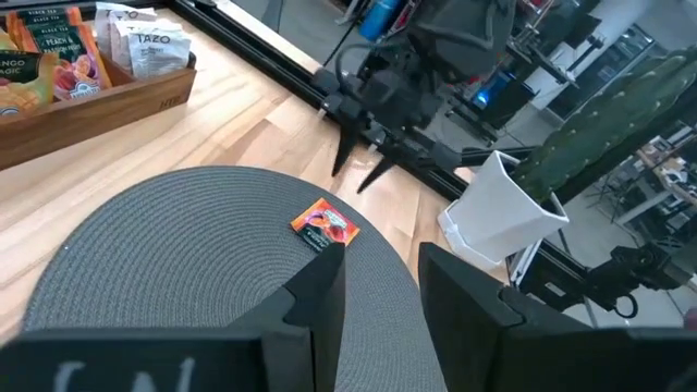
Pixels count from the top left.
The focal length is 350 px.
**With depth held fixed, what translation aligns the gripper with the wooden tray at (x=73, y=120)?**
Needs 259 mm to the left and 15 mm up to point at the wooden tray at (x=73, y=120).

